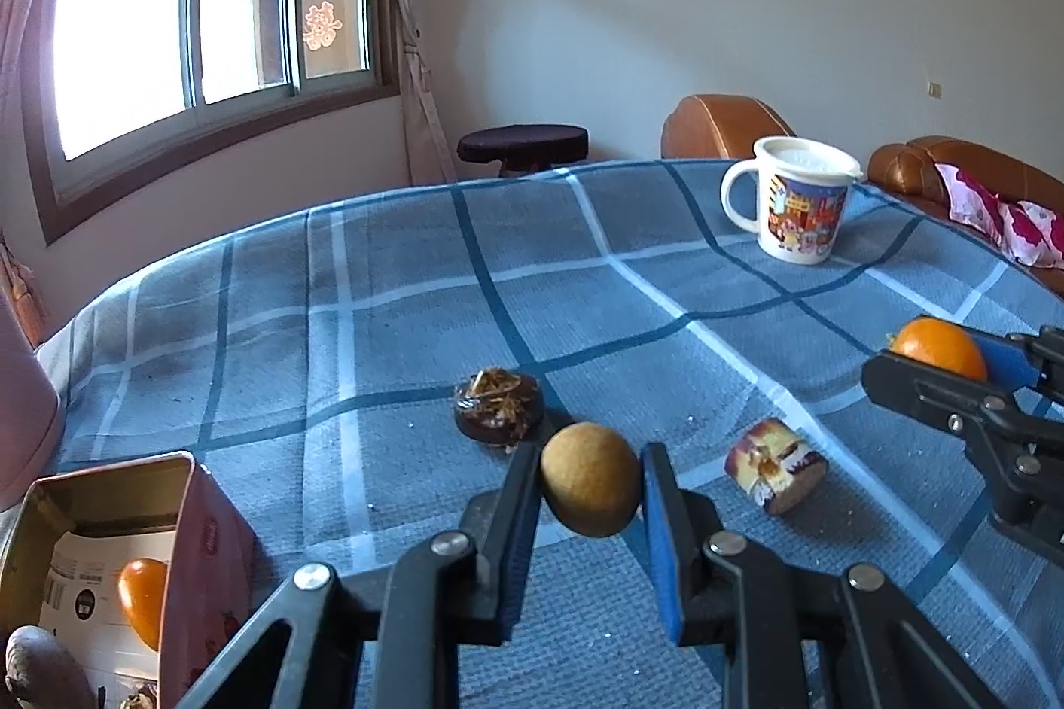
Hey, which is nearer the camera, the blue plaid cloth or the small brown round fruit seen at <592, 471>? the small brown round fruit
the small brown round fruit seen at <592, 471>, width
Answer in millimeters. 23 millimetres
